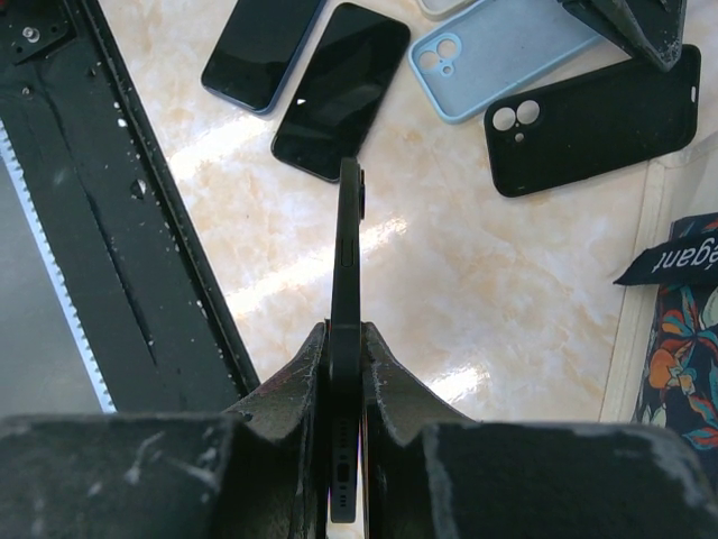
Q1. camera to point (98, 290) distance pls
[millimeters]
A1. 401

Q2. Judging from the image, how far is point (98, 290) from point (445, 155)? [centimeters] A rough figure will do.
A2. 33

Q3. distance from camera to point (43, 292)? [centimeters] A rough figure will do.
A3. 41

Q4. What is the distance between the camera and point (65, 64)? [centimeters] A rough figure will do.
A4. 41

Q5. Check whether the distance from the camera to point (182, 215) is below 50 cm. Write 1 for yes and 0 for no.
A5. 1

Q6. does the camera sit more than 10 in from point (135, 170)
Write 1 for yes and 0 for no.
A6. 1

